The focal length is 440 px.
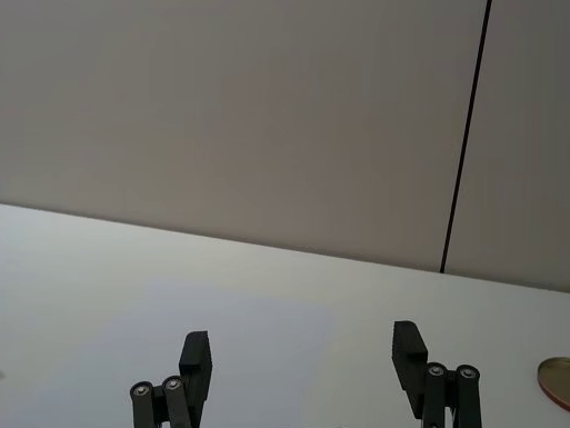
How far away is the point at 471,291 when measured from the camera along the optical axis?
0.506 metres

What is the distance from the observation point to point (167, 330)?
42.4cm

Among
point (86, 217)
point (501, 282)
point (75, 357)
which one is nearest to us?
point (75, 357)

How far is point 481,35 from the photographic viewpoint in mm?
470

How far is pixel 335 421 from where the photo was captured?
13.12 inches

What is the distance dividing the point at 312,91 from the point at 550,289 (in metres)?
0.380

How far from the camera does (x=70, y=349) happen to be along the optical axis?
39.3 centimetres

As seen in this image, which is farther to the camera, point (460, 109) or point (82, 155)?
point (82, 155)

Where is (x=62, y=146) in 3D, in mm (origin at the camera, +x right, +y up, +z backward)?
(-322, 98, -639)

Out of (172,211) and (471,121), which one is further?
(172,211)

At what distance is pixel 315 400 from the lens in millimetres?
351

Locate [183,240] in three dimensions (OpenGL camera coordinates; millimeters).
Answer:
(-139, -37, -603)

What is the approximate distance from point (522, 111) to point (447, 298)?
224 mm

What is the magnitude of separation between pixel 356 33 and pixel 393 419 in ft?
1.321

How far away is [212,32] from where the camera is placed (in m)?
0.542

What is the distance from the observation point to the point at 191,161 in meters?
0.598

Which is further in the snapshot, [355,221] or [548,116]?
[355,221]

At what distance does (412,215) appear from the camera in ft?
1.798

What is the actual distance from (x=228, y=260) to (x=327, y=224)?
0.453 ft

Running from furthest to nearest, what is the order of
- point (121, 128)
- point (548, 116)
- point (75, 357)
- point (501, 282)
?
point (121, 128) > point (501, 282) > point (548, 116) > point (75, 357)

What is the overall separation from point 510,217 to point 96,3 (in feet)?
1.896

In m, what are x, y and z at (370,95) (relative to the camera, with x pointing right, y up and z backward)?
(0.101, 0.140, -0.516)

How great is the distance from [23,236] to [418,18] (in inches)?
22.35
